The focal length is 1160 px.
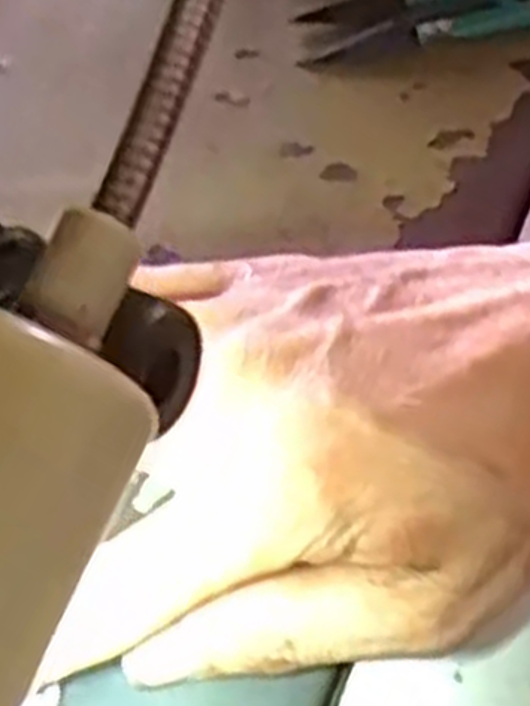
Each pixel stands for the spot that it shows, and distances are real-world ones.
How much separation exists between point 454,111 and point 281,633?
0.166 m

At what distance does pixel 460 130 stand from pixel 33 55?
128 millimetres

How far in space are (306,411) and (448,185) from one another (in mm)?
121

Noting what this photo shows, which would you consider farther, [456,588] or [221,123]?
[221,123]

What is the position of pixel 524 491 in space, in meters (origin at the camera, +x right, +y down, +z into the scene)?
(0.051, 0.027, 0.224)

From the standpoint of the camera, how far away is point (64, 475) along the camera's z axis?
0.122 metres

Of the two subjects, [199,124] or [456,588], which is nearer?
[456,588]

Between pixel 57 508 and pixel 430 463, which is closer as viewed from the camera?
pixel 57 508

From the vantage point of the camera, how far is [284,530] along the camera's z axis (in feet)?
0.721

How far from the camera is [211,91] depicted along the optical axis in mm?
340

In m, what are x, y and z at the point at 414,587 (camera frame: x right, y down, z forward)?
(0.030, 0.047, 0.227)

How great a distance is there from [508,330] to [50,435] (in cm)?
13.3

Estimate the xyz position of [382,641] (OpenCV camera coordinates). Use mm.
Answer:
(24, 58, 230)

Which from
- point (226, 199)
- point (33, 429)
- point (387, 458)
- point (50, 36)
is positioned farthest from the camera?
point (50, 36)

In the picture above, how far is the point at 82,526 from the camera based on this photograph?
0.123 metres

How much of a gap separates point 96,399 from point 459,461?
0.371ft

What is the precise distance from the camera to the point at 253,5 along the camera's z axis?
14.06 inches

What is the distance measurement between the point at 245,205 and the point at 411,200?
4.5 cm

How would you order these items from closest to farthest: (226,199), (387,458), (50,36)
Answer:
(387,458)
(226,199)
(50,36)

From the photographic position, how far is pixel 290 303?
247 mm

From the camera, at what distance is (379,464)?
0.717 ft

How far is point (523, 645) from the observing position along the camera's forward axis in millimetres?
250

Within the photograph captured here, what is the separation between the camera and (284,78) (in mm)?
344
